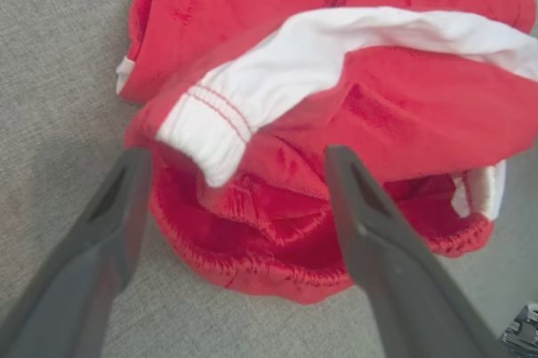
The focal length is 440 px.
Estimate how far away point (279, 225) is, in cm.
17.1
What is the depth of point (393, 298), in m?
0.069
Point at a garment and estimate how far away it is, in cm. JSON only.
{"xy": [309, 48], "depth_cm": 13.7}
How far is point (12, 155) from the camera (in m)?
0.163
